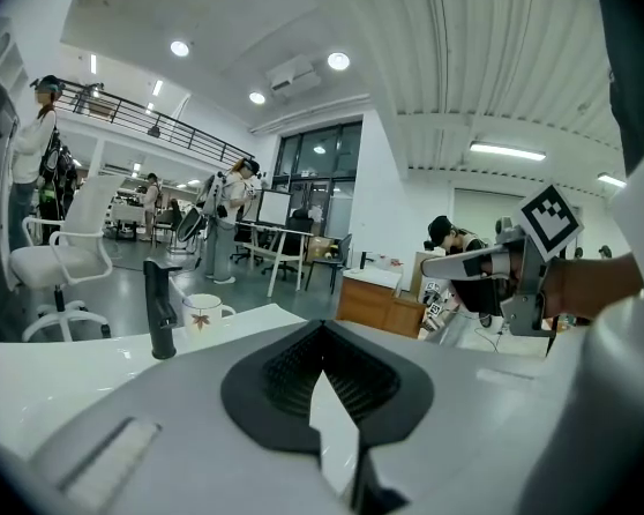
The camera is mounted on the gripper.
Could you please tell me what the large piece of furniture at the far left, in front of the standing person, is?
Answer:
A white office chair
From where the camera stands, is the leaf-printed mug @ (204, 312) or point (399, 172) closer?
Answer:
The leaf-printed mug @ (204, 312)
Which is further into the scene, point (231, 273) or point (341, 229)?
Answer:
Point (341, 229)
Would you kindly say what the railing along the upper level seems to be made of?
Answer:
The railing seems to be made of dark metal.
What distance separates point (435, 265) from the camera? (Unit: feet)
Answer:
About 0.6 ft
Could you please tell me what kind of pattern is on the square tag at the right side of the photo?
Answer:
A black and white blocky pattern
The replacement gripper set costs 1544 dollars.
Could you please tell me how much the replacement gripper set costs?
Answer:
The replacement gripper set costs 1544 dollars.
